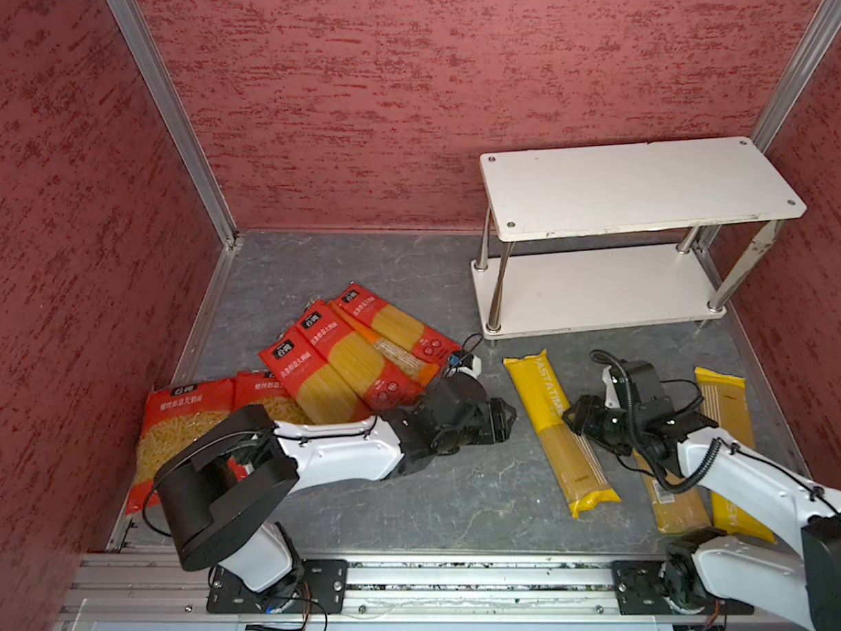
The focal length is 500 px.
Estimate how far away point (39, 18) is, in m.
0.68
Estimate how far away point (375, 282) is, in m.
1.14
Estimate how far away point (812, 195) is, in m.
0.92
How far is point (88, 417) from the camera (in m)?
0.79
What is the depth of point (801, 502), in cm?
47.3
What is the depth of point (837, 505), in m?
0.46
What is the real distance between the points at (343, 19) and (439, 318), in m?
0.60
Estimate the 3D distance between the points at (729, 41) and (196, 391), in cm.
116.1
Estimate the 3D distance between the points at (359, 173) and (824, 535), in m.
0.99
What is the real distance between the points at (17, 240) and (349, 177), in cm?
62.0
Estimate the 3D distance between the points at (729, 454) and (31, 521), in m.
0.90
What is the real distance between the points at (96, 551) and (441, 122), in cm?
96.4
